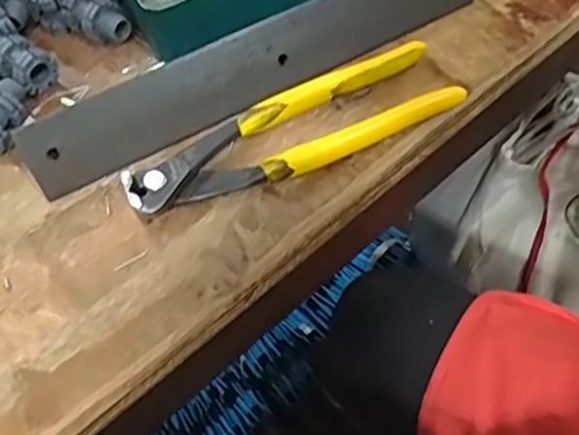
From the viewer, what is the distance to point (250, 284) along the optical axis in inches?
11.10

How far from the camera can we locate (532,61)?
1.136 feet

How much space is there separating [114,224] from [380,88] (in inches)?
5.90

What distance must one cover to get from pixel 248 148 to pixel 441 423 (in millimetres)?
195

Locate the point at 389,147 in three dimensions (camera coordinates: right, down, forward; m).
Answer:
(0.048, -0.034, 0.313)

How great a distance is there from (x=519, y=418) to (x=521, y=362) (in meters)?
0.031

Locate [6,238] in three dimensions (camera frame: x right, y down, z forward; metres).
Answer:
(-0.132, 0.010, 0.305)

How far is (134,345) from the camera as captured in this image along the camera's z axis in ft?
0.877

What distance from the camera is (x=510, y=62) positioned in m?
0.339

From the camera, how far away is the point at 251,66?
334 mm

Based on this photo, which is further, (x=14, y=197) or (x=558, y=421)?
(x=558, y=421)

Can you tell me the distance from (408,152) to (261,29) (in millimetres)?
97

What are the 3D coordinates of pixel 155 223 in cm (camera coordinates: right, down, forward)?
(-6.3, 0.3, 30.6)

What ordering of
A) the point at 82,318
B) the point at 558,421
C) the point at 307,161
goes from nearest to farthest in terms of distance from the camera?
the point at 82,318 → the point at 307,161 → the point at 558,421

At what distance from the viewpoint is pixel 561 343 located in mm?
401

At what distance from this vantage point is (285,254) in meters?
0.289

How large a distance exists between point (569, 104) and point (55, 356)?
1.702ft

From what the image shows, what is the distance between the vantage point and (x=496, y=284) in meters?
0.743

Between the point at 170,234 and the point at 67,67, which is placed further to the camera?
the point at 67,67

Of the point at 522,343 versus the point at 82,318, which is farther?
the point at 522,343

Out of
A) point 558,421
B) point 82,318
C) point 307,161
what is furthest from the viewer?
point 558,421

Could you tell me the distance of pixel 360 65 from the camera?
329 mm

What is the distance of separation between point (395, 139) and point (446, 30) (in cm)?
8.0
